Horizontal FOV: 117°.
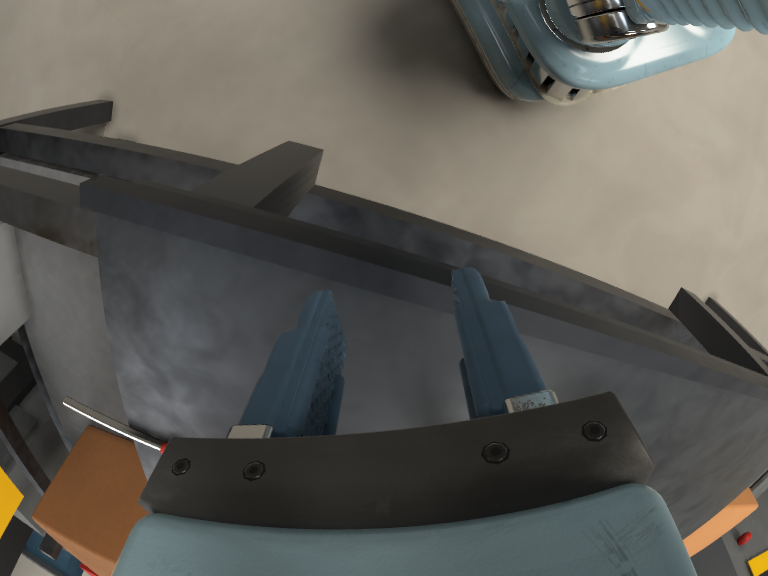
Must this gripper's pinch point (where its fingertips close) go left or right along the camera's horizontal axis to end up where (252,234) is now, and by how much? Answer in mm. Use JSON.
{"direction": "left", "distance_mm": 70}

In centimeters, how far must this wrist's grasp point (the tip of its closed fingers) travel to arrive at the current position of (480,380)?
7.0

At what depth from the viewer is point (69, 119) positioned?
2.461 feet

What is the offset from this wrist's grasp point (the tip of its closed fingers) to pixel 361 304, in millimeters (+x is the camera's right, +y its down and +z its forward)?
(-18, 1, 58)

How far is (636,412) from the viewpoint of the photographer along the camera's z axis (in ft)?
0.840

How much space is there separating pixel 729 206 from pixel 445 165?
1.181 m

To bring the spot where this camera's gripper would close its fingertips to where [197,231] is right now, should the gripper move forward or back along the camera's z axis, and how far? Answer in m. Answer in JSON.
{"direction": "forward", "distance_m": 0.022}

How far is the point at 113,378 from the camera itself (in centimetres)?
83.0

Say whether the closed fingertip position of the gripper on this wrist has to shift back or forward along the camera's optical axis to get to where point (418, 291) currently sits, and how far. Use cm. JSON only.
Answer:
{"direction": "forward", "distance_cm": 3.5}

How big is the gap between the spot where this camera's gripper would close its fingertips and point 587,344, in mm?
130

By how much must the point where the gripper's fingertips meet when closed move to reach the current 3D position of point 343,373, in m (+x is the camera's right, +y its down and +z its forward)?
(-0.031, 0.046, 0.084)

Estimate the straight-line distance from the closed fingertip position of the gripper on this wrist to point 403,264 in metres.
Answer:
0.044

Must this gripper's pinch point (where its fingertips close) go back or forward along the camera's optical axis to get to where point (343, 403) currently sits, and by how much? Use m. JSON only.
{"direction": "forward", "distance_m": 0.098}

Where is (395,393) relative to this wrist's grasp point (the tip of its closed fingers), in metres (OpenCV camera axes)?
(0.003, 0.062, 0.091)

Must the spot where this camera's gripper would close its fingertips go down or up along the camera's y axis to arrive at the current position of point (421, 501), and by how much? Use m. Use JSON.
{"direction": "down", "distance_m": 0.024}

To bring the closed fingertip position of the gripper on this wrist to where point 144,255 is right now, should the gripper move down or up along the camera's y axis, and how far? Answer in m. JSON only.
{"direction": "up", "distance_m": 0.029}

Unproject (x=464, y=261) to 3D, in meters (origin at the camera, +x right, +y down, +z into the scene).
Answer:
(0.140, -0.046, 0.644)

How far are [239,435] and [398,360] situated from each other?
0.510ft

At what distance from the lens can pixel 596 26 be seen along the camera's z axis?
27.9 cm

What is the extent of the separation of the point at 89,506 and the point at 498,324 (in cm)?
124.6
